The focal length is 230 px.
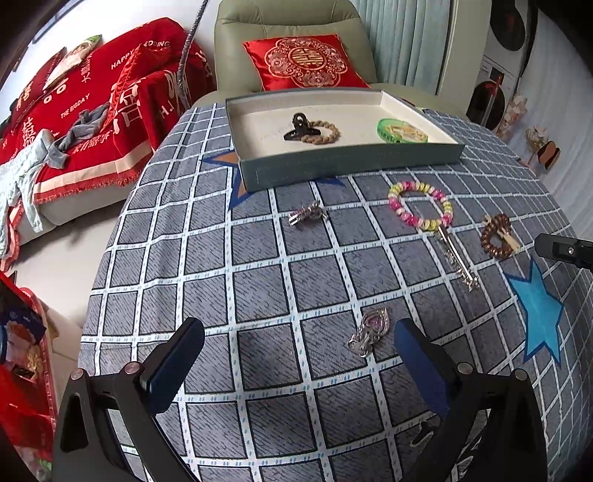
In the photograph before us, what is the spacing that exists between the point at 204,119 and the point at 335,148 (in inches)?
10.52

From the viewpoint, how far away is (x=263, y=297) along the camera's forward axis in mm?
143

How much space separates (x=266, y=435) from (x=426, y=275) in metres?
0.152

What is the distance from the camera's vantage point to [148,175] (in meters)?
0.219

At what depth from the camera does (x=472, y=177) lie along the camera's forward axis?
238 millimetres

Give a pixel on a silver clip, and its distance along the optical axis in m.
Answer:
[308, 214], 0.170 m

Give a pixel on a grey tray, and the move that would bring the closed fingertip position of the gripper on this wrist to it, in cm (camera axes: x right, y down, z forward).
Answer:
(348, 167), offset (4.9, -11.8, 7.8)

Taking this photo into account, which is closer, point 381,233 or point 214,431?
point 214,431

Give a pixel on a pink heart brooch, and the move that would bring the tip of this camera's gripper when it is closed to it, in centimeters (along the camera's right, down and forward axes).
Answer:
[371, 330], offset (4.4, 1.2, -0.3)

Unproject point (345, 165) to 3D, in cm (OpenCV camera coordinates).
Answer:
(4.5, -8.4, 20.5)

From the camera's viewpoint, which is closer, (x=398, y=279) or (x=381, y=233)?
(x=398, y=279)

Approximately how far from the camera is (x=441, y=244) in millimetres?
169

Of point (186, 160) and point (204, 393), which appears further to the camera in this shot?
point (186, 160)

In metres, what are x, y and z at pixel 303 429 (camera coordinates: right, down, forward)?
(0.002, 0.096, 0.098)

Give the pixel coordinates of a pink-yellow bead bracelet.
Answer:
[421, 206]

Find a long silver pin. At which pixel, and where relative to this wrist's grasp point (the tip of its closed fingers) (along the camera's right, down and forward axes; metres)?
(458, 260), offset (0.129, -0.029, 0.022)

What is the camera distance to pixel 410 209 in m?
0.191

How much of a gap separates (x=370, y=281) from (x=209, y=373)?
120mm

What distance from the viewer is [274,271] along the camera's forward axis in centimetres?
15.5

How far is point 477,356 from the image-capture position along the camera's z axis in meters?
0.114

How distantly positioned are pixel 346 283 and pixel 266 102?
1.034 ft

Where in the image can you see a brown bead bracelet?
(497,235)

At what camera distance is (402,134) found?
0.872ft
